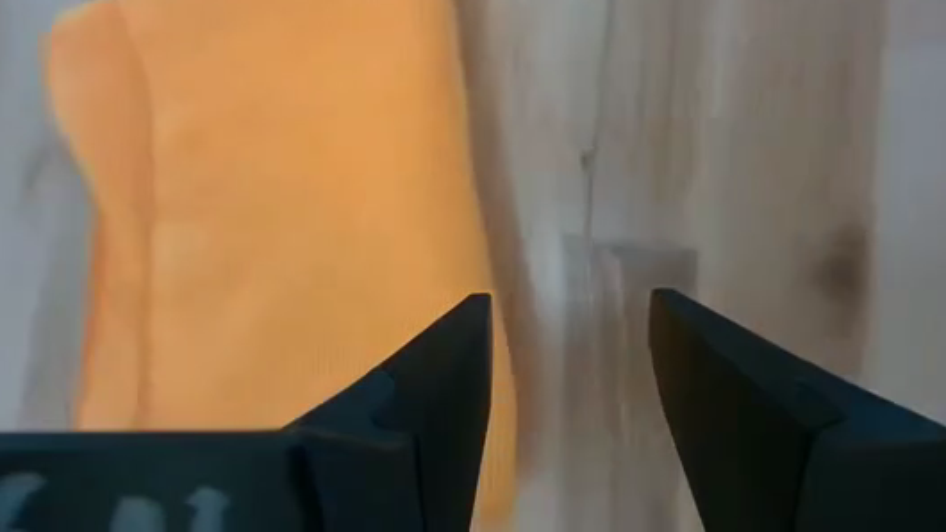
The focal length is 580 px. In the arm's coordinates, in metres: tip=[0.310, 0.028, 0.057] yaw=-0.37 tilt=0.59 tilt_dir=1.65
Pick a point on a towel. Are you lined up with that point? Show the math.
Towel: pixel (256, 93)
Where the gripper would land: (612, 318)
Offset right in the picture ≈ -0.117 m
Offset up in the picture ≈ 0.077 m
Picture right, in the arm's axes = (cos(yaw), sin(yaw)) = (cos(-0.37), sin(-0.37)) = (0.932, -0.362)
Picture up, in the arm's axes = (-sin(yaw), cos(yaw)) = (0.362, 0.932)
Move = offset right · picture right + offset up · picture up = -0.117 · (0.932, -0.362) + 0.077 · (0.362, 0.932) = (-0.081, 0.114) m
New position = tip + move = (0.310, 0.028) + (-0.081, 0.114) = (0.229, 0.142) m
Distance to move = √((-0.081)² + 0.114²) = 0.140 m
Lined up (within 0.02 m)? 0.140 ≥ 0.02, so no
